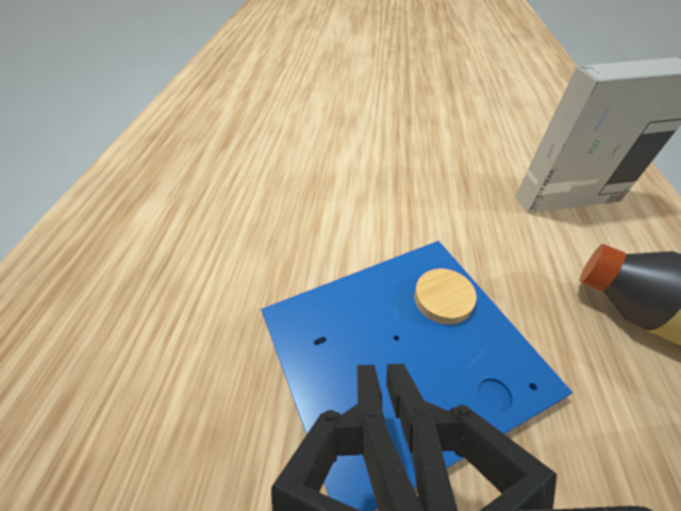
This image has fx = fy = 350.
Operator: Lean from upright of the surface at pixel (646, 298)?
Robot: Roughly 20 degrees.
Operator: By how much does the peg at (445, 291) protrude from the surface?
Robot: Roughly 1 cm.
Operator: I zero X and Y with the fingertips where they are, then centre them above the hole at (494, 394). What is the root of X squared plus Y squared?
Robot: Roughly 7 cm.
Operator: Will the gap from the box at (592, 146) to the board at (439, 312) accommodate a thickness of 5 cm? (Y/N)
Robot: Y.
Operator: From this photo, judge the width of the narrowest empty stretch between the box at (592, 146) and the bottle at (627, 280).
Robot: Roughly 7 cm.
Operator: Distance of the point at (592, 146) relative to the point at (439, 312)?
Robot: Roughly 18 cm.
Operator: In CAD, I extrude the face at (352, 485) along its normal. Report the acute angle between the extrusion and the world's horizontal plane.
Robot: Roughly 90 degrees.
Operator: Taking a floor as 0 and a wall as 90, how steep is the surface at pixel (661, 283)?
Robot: Roughly 48 degrees.
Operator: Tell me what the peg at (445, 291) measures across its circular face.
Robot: Roughly 4 cm.
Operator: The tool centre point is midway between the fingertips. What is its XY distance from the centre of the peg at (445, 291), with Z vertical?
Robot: Roughly 9 cm.
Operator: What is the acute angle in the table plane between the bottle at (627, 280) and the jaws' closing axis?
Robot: Roughly 38 degrees.
